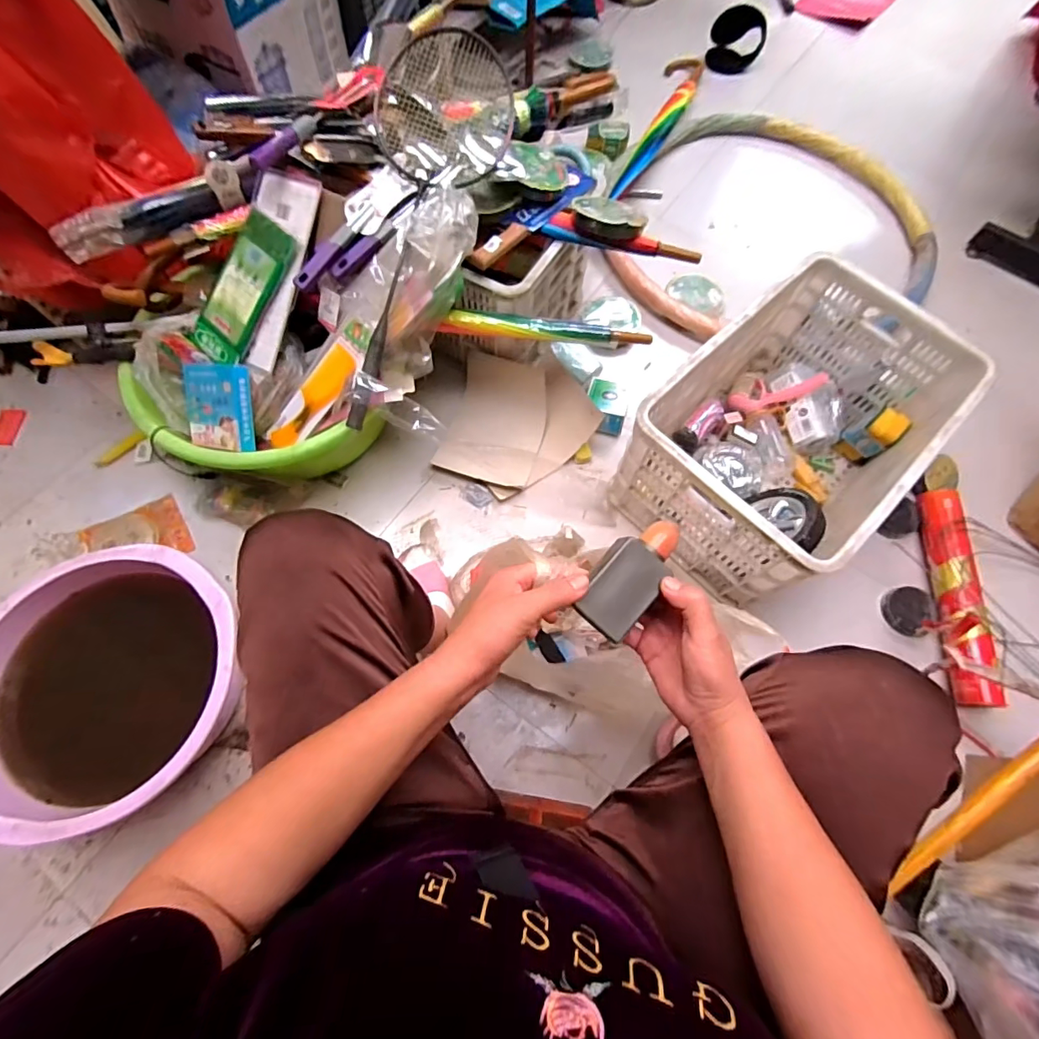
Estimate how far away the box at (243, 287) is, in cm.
80.7
